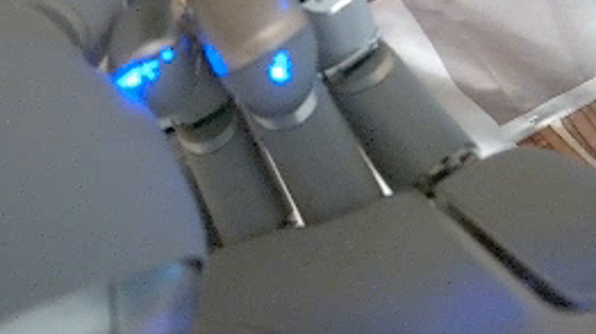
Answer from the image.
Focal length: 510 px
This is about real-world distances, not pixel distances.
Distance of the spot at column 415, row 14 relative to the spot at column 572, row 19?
It comes to 0.165 metres.
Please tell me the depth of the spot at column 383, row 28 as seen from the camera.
0.516 metres.
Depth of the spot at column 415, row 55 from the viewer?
It's roughly 0.521 metres from the lens.
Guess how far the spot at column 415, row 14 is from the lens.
Maybe 0.527 metres.
